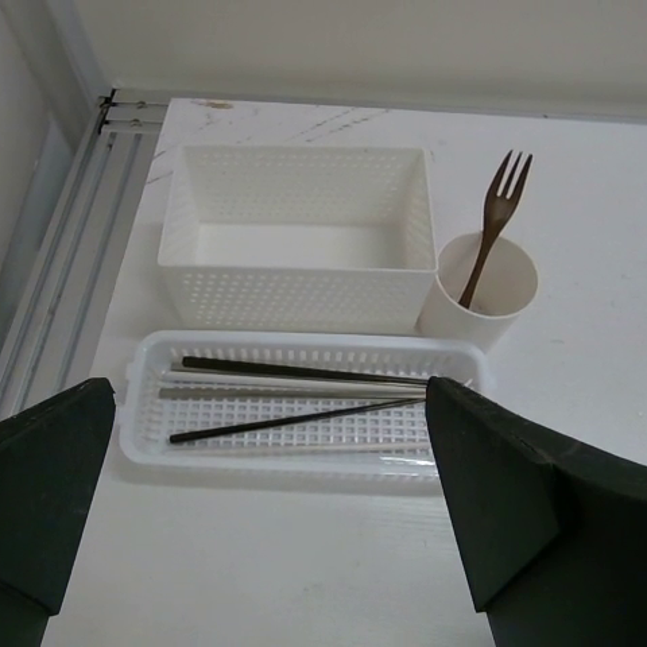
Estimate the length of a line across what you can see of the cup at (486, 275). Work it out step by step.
True size ≈ 8.3 cm
Edges: (466, 340), (499, 238)
Size in pixels = √((499 − 466)² + (340 − 238)²) = 107 px
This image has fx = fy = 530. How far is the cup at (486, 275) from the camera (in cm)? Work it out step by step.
Depth = focal length × true size ÷ size in pixels = 530 × 8.3 ÷ 107 = 41.1 cm
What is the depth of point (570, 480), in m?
0.075
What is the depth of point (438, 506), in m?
0.390
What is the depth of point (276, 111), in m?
0.583
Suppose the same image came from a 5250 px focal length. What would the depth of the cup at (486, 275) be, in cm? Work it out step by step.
Depth = focal length × true size ÷ size in pixels = 5250 × 8.3 ÷ 107 = 407.2 cm
